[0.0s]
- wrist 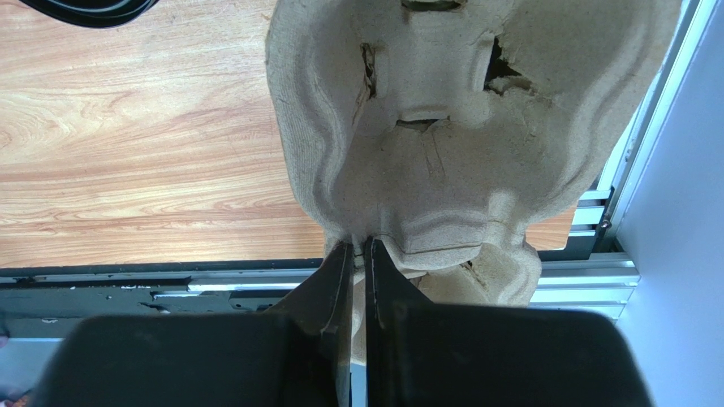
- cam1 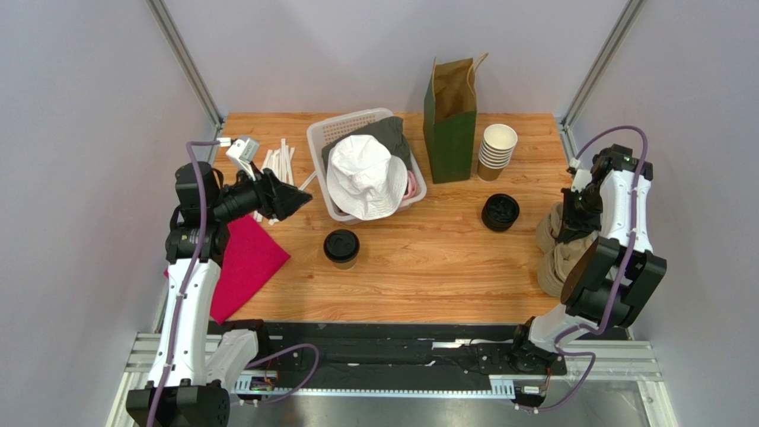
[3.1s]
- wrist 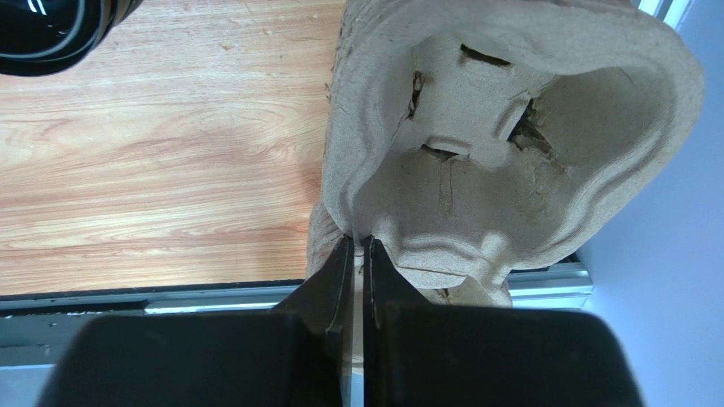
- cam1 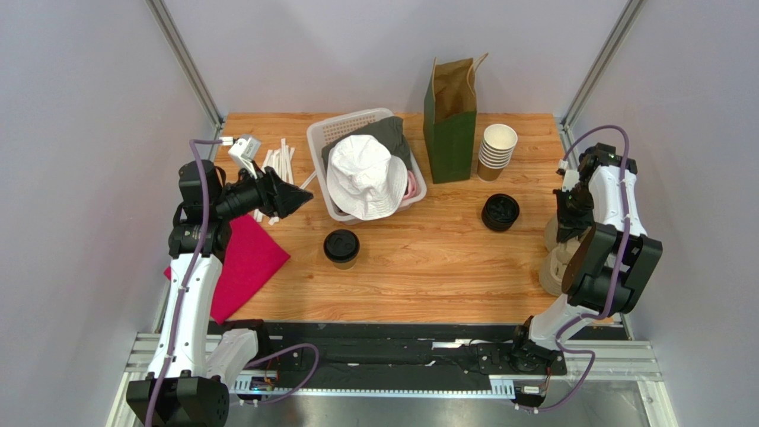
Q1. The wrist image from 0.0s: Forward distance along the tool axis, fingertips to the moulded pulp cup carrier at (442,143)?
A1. About 5.2 cm

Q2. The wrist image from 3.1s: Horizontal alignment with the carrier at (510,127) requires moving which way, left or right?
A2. Right

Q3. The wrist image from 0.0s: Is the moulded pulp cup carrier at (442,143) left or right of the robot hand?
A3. Right

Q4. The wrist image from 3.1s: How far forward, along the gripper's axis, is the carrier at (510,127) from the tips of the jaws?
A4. About 5.2 cm

